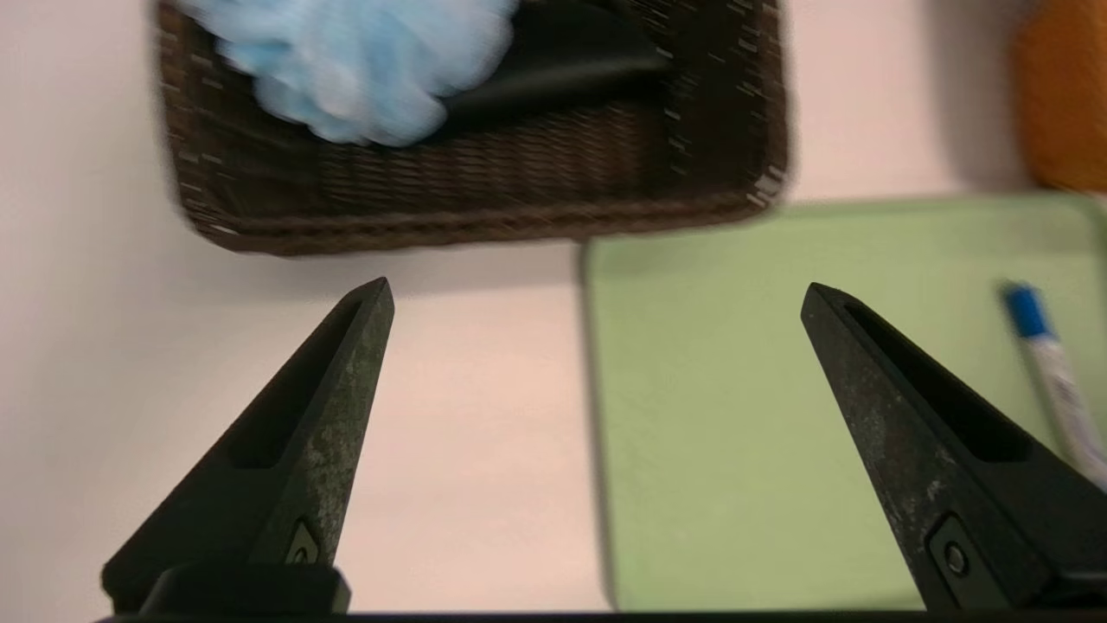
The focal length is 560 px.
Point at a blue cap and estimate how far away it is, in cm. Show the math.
Location: (1020, 295)
Opposite edges: (1016, 283), (1036, 336)
Span in pixels = sqrt((1036 - 1016)^2 + (336 - 283)^2) = 57 px
Real span: about 3.8 cm
Depth = focal length * real span / span in pixels = 560 * 3.8 / 57 = 37.3 cm
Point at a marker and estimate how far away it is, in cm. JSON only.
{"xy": [1074, 420], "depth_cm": 37.1}
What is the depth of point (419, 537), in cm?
34.0
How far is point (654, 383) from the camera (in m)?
0.362
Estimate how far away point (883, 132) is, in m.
0.399
